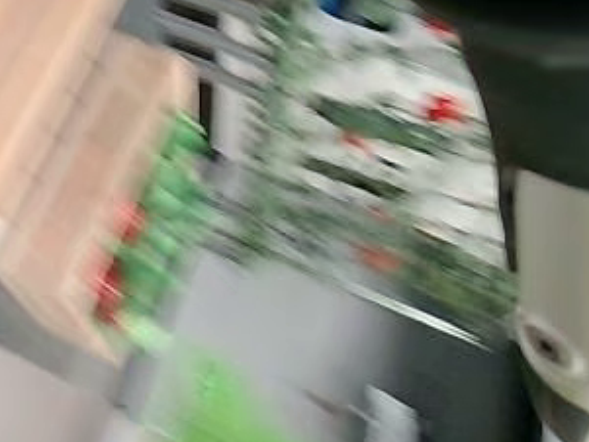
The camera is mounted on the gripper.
the surface at (582,44) or the surface at (543,292) nearer camera	The surface at (582,44)
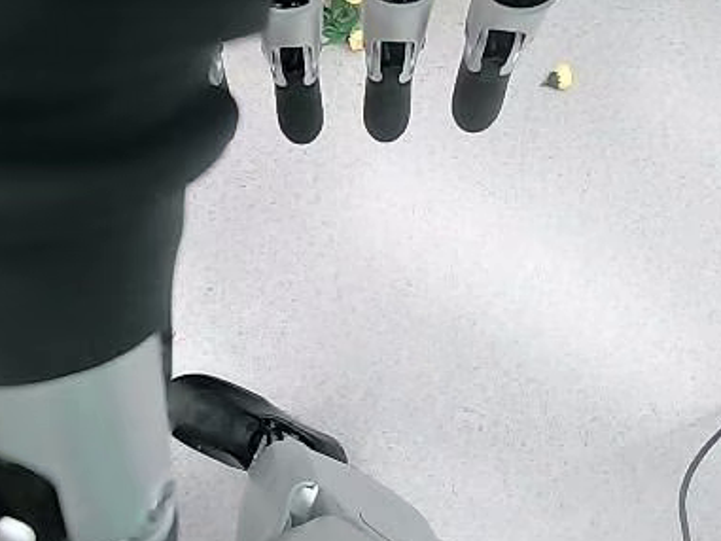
the surface at (443,470) or the surface at (108,57) nearer camera	The surface at (108,57)
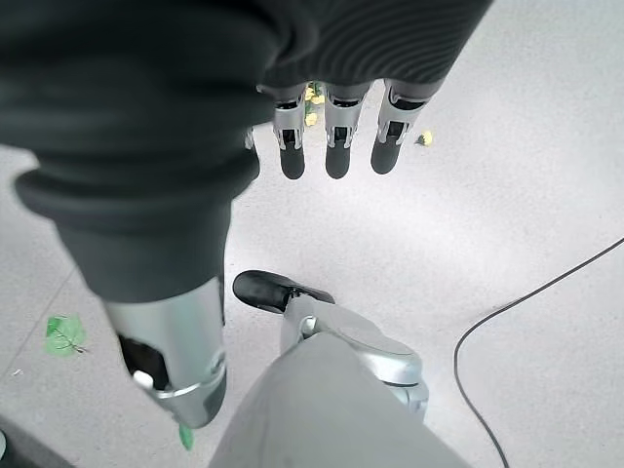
the surface at (170,250) or the surface at (504,165) nearer camera	The surface at (170,250)
